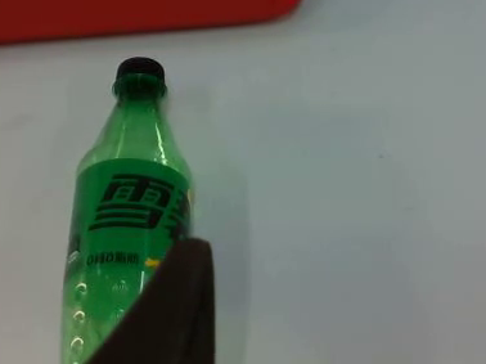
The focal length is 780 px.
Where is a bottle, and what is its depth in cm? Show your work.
Pixel: (133, 197)
Edges: (74, 207), (189, 221)
Size in pixels = √((189 − 74)² + (221 − 207)²) = 116 px
Actual size ≈ 5.7 cm
Distance from the camera = focal length × actual size / size in pixels = 780 × 5.7 / 116 = 38.3 cm
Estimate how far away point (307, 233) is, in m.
0.428
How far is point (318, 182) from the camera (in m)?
0.448
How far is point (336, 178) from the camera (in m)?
0.449
